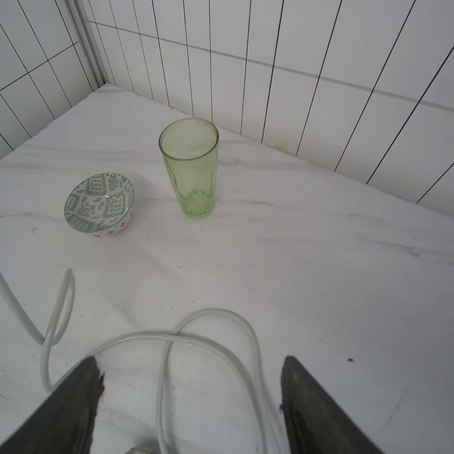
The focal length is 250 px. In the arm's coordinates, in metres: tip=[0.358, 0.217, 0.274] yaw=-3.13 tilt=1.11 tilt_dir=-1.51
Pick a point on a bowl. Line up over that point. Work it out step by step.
Bowl: at (98, 207)
Going straight down, the gripper lands at: (215, 414)
Gap right in the picture ≈ -0.200 m
Gap up in the picture ≈ 0.293 m
Picture right, in the arm's axes = (cos(yaw), sin(yaw)) = (cos(-3.13), sin(-3.13)) = (-1.000, -0.012)
Picture up, in the arm's axes = (-sin(yaw), cos(yaw)) = (0.012, -1.000)
Move = gap right · picture right + gap up · picture up = -0.200 · (-1.000, -0.012) + 0.293 · (0.012, -1.000) = (0.204, -0.291) m
Target = tip + move = (0.358, 0.217) + (0.204, -0.291) = (0.562, -0.074) m
Distance to move = √(0.204² + (-0.291)²) = 0.355 m
Lined up before moving (within 0.02 m)? 0.355 ≥ 0.02, so no
